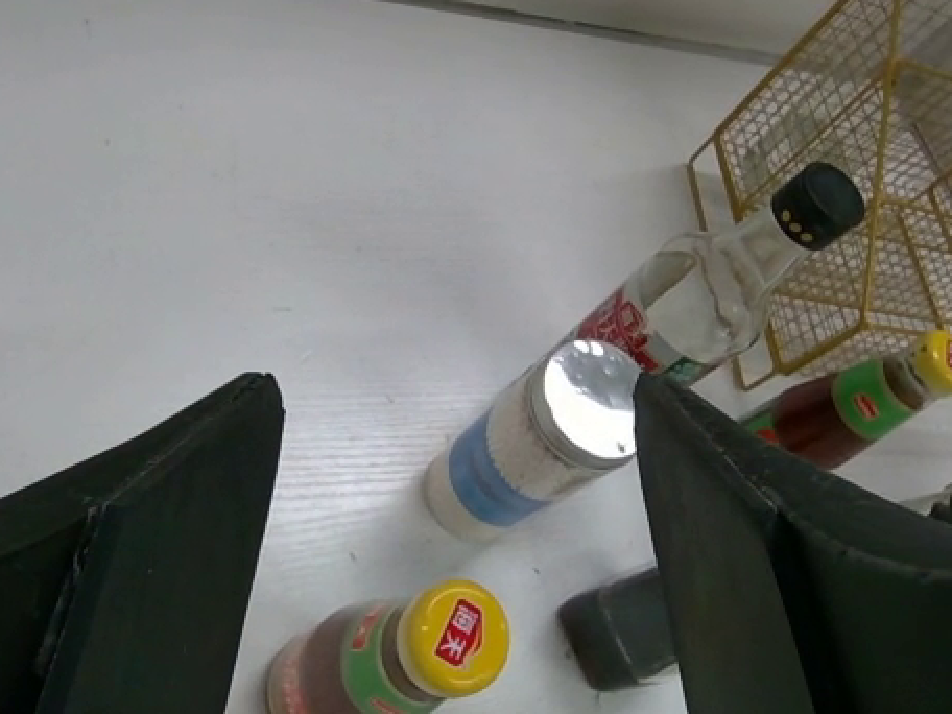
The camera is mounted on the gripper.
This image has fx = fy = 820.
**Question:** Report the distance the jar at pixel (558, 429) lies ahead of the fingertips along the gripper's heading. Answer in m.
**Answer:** 0.091

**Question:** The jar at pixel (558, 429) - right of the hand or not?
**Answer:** yep

